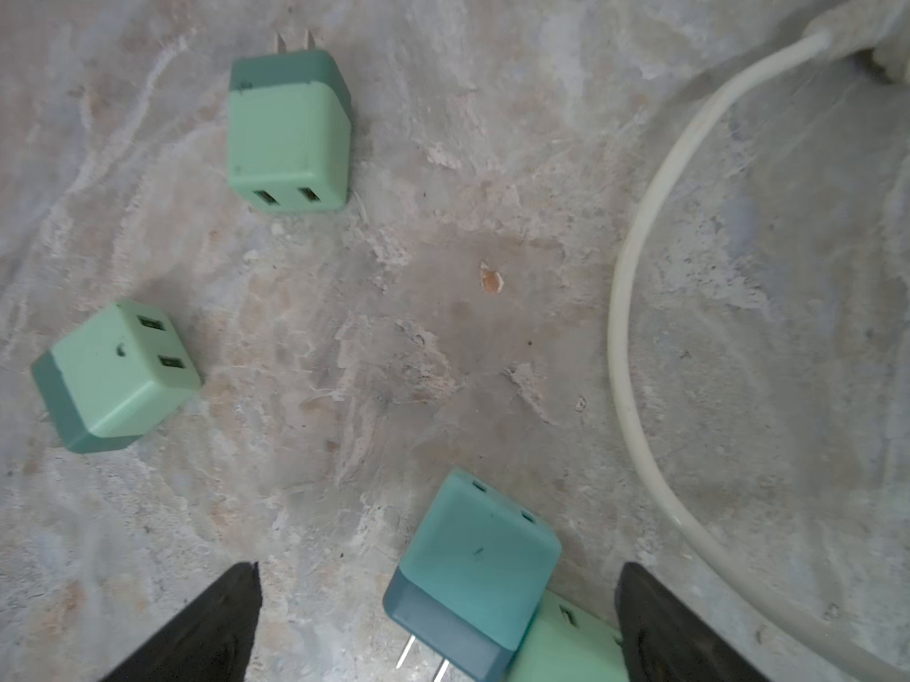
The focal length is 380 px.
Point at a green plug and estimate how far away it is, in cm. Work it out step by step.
Location: (290, 105)
Edge pixels: (229, 123), (352, 123)
Apparent size = 352 - 229 = 123 px
Real size ~ 4.5 cm
Distance from the camera = focal length * real size / apparent size = 380 * 4.5 / 123 = 13.9 cm
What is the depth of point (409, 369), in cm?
15.0
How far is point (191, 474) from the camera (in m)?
0.163
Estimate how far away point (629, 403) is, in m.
0.130
